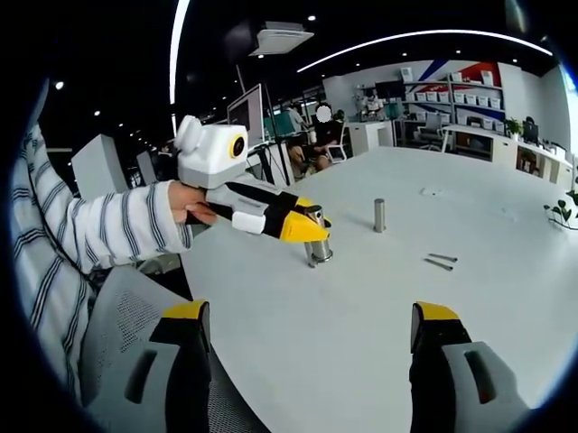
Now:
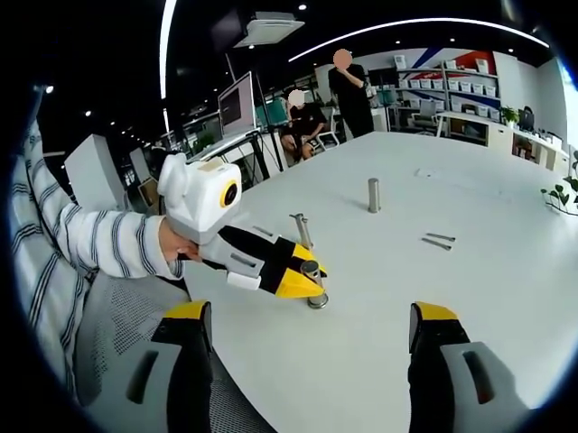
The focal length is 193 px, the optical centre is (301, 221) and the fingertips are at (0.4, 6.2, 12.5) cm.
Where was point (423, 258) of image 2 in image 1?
[426, 279]
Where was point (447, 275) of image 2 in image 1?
[447, 295]
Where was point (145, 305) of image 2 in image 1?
[150, 312]
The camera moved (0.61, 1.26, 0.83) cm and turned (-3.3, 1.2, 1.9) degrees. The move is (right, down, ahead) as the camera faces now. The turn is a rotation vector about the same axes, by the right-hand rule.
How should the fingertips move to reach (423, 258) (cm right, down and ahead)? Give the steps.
In image 1: (426, 279)
Lens distortion: too large to triangulate
Depth by eye ≈ 23.2 cm
Right of the camera ≈ 17.5 cm
Down from the camera ≈ 5.3 cm
From the fingertips = (right, down, depth) − fingertips = (17.5, 5.3, 23.2) − (0.4, 6.2, 12.5) = (17.1, -0.9, 10.7) cm
If I closed now, would that point be between the fingertips? no
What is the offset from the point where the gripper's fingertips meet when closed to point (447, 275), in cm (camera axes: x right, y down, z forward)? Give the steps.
In image 1: (447, 295)
Lens distortion: too large to triangulate
Depth by eye ≈ 19.4 cm
Right of the camera ≈ 19.4 cm
Down from the camera ≈ 7.2 cm
From the fingertips = (right, down, depth) − fingertips = (19.4, 7.2, 19.4) − (0.4, 6.2, 12.5) = (19.0, 1.0, 6.9) cm
If I closed now, would that point be between the fingertips? no
